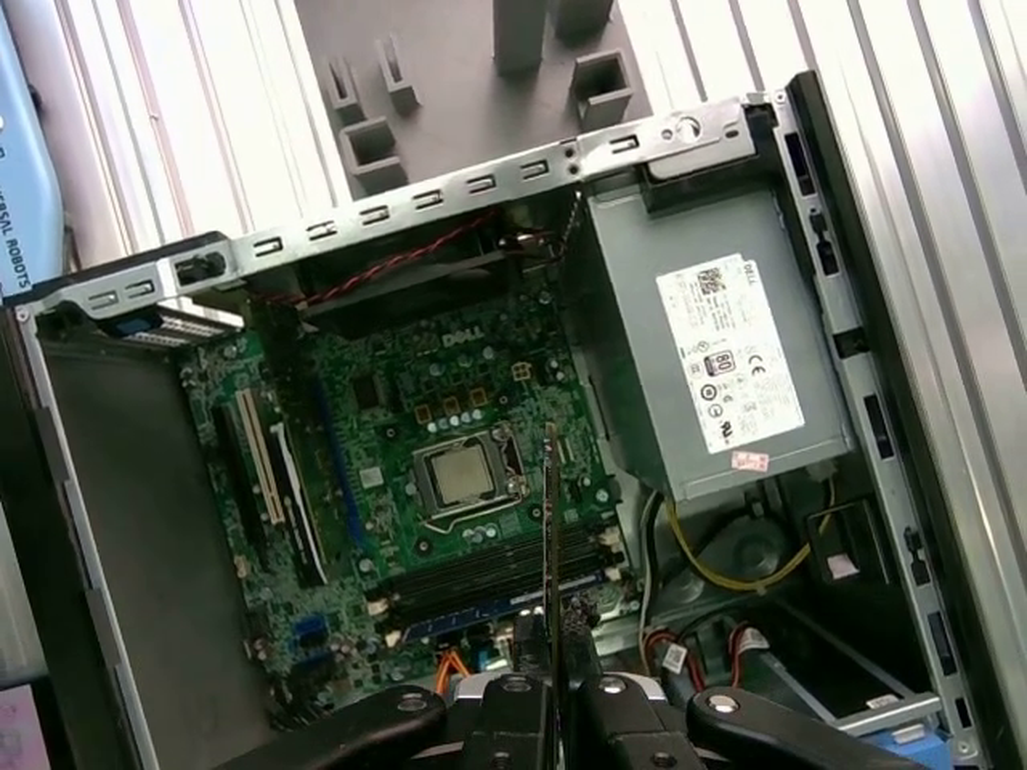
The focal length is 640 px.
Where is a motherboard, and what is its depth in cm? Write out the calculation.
Location: (376, 457)
Endpoints: (223, 522), (592, 431)
Apparent span = √((592 − 223)² + (522 − 431)²) = 380 px
Physical span ≈ 24.1 cm
Distance from the camera = focal length × physical span / apparent span = 640 × 24.1 / 380 = 40.6 cm
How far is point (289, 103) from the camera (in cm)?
42.1
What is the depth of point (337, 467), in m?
0.390
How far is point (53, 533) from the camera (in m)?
0.249
